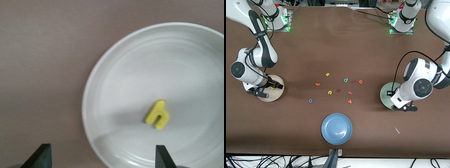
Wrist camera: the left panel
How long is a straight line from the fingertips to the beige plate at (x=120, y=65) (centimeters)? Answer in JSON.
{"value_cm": 9}
